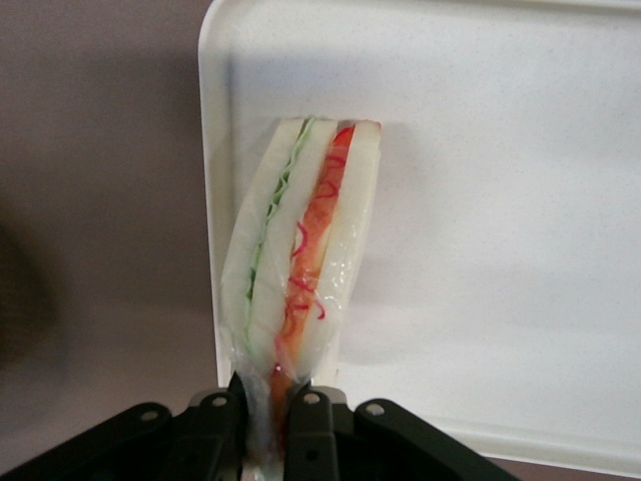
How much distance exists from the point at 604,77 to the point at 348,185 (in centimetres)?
12.3

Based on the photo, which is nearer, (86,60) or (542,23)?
(542,23)

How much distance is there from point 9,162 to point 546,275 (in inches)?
12.02

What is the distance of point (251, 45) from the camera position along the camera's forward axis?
17.4 cm

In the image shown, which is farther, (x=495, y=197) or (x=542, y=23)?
(x=495, y=197)

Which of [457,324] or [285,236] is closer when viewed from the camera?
[285,236]

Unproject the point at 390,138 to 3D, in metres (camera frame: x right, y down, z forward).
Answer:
(0.032, -0.052, 0.187)

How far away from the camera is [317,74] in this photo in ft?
0.581

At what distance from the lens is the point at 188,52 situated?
18.1 centimetres

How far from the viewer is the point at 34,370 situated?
11.56 inches

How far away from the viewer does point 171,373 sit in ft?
0.922

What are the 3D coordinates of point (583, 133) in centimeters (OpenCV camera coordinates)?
(12.0, -5.2, 17.8)

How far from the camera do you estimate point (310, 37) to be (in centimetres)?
17.1

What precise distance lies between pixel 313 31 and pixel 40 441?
392 mm

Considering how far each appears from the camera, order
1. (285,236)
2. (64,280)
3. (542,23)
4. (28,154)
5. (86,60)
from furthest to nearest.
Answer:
(64,280)
(28,154)
(86,60)
(542,23)
(285,236)

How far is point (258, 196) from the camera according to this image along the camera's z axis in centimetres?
15.2

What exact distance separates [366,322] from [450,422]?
0.104m

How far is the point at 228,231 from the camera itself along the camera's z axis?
21.7cm

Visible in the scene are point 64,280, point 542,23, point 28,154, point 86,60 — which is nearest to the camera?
point 542,23

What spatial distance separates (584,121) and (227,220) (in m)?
0.181

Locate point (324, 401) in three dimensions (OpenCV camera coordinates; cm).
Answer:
(0.0, 4.7, 11.8)

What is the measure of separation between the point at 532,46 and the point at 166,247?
0.213 meters

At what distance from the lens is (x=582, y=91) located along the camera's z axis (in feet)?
0.558
